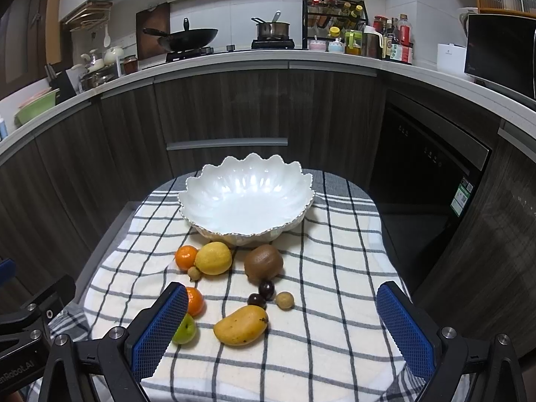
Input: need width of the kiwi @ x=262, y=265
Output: Maybe 2.5 inches.
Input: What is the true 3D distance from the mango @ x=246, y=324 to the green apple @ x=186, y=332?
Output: That's roughly 3.3 inches.
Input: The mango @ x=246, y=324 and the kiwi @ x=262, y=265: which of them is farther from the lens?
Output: It's the kiwi.
